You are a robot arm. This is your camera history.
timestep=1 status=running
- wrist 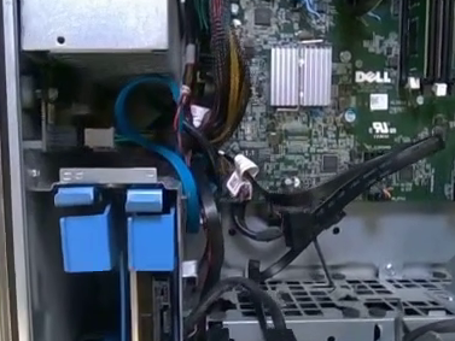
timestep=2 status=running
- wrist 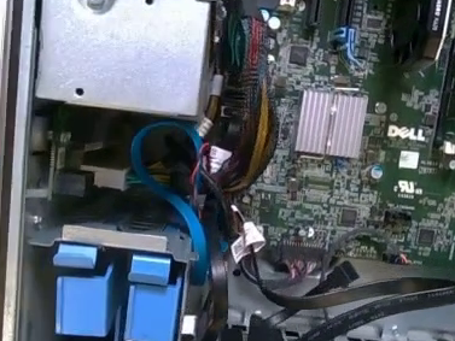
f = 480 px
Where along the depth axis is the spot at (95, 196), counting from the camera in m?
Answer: 0.250 m.
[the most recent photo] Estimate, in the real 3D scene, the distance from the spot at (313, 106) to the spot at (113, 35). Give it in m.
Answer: 0.172 m.
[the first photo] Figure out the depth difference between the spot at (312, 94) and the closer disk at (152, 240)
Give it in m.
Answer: 0.129 m.
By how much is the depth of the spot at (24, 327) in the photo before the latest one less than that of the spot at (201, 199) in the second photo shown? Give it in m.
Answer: 0.054 m.
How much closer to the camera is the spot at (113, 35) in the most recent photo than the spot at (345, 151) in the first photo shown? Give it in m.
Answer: 0.179 m.
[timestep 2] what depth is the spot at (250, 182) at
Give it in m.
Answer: 0.274 m.
